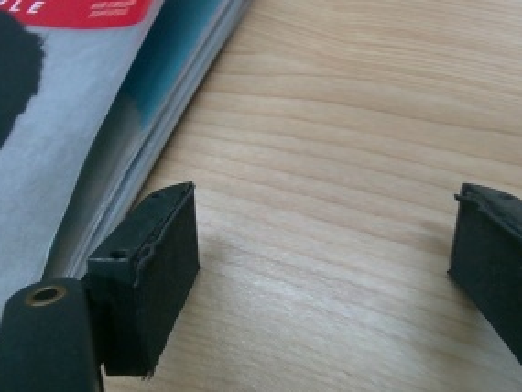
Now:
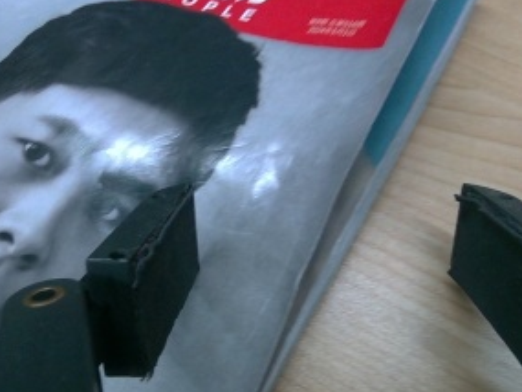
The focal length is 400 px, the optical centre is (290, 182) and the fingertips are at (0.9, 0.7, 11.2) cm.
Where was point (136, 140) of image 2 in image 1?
out of view
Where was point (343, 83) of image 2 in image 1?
[112, 59]
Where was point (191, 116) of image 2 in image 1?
out of view
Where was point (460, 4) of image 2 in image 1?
out of view
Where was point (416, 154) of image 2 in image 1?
[205, 118]
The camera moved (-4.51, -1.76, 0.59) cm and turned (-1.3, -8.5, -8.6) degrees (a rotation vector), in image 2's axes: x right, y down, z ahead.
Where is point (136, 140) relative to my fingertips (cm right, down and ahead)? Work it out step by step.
Match in image 1: out of view, so can't triangulate
Depth ≈ 12.9 cm
Right of the camera = (x − centre x) × depth / focal length = (136 − 290) × 12.9 / 400 = -5.0 cm
Down from the camera = (y − centre y) × depth / focal length = (140 − 182) × 12.9 / 400 = -1.4 cm
From the fingertips = (right, down, depth) − fingertips = (-5.0, -1.4, 12.9) − (0.9, 0.7, 11.2) = (-5.9, -2.1, 1.7) cm
Would closing now pinch that exact spot? no
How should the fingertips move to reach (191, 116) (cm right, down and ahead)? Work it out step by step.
Match in image 1: out of view, so can't triangulate
Depth ≈ 13.2 cm
Right of the camera = (x − centre x) × depth / focal length = (191 − 290) × 13.2 / 400 = -3.3 cm
Down from the camera = (y − centre y) × depth / focal length = (116 − 182) × 13.2 / 400 = -2.2 cm
From the fingertips = (right, down, depth) − fingertips = (-3.3, -2.2, 13.2) − (0.9, 0.7, 11.2) = (-4.2, -2.9, 2.0) cm
Would closing now pinch that exact spot? no
